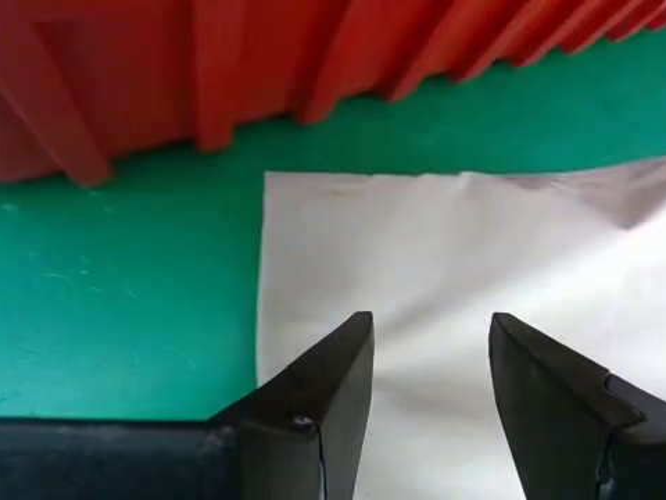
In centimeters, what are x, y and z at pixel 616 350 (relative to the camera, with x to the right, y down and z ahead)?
(10.8, 3.8, 16.0)

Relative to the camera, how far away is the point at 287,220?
14.4 cm

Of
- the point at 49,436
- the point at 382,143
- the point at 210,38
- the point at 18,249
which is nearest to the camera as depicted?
the point at 49,436

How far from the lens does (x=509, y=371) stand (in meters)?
0.085

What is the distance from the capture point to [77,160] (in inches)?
4.29

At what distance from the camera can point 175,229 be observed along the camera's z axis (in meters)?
0.135

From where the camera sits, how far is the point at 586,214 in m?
0.172

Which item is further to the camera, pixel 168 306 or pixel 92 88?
pixel 168 306

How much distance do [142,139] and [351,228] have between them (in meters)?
0.065

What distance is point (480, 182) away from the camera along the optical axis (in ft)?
0.539

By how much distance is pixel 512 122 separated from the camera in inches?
6.98

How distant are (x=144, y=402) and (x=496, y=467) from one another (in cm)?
10.5

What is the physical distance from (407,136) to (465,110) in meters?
0.030

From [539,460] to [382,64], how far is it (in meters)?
0.114

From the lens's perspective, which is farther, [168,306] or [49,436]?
[168,306]

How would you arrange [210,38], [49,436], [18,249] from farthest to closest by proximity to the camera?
1. [18,249]
2. [210,38]
3. [49,436]

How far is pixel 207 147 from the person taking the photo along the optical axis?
0.130m

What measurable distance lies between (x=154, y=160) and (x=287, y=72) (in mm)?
50

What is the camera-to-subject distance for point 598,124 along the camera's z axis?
0.190 m

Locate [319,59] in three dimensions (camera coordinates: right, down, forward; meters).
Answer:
(-0.003, -0.048, 0.114)

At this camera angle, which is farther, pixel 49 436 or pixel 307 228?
pixel 307 228

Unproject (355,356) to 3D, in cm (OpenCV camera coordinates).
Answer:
(0.4, 1.9, 7.9)

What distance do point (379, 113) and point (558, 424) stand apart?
0.125 metres
